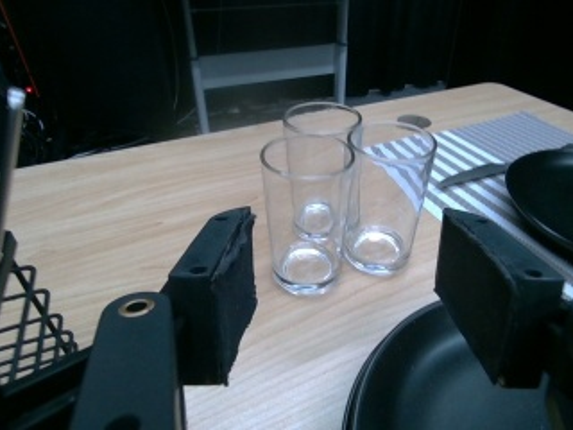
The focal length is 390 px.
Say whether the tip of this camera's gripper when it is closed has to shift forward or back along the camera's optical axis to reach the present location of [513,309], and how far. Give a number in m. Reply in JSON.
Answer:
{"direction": "back", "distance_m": 0.045}

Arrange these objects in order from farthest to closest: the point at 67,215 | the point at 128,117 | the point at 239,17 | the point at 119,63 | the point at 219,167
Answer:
the point at 239,17
the point at 128,117
the point at 119,63
the point at 219,167
the point at 67,215

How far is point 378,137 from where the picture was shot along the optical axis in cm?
30.5

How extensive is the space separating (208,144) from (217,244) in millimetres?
448

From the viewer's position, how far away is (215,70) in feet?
5.933

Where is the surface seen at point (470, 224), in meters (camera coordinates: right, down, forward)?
(0.043, 0.002, 0.088)

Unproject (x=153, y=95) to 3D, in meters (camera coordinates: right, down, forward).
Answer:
(-0.539, -0.483, 1.609)

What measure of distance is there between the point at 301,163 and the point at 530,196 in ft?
0.834

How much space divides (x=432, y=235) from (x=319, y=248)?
137mm

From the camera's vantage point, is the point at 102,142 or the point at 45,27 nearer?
the point at 45,27

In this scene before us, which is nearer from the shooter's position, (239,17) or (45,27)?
(45,27)

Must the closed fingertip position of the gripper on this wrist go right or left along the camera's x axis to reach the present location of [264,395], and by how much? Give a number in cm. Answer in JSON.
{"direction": "left", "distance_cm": 3.0}

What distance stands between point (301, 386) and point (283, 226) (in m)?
0.103

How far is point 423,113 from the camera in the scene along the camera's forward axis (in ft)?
1.915

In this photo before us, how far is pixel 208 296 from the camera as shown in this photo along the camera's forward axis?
73 millimetres

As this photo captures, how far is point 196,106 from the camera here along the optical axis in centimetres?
183.3

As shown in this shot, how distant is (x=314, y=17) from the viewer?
1.958 metres

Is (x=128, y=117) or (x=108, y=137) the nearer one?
(x=128, y=117)

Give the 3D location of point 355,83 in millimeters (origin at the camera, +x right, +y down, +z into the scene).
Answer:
(423, -805, 2358)

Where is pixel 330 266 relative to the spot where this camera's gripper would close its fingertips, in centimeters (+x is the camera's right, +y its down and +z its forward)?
(1.7, 3.0, 17.7)

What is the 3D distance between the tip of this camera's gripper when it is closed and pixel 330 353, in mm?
171

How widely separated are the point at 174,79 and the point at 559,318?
202.2 centimetres

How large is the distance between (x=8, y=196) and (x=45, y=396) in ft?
0.335

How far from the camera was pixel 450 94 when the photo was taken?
0.653m

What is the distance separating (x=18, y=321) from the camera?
11.52 inches

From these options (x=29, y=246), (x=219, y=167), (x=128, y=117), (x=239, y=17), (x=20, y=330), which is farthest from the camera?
(x=239, y=17)

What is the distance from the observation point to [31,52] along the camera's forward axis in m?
1.637
